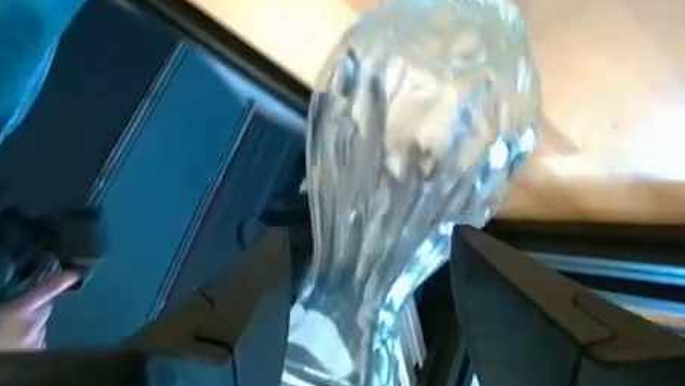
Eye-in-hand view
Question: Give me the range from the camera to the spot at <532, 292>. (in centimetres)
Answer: 7.4 centimetres

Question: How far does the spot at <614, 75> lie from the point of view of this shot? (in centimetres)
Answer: 15.4 centimetres

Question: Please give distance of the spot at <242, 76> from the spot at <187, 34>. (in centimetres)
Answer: 3.1 centimetres

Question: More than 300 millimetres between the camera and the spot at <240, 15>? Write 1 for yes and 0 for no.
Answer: 0

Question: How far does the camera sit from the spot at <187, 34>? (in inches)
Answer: 8.3 inches

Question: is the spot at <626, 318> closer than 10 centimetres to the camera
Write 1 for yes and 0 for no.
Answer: 1

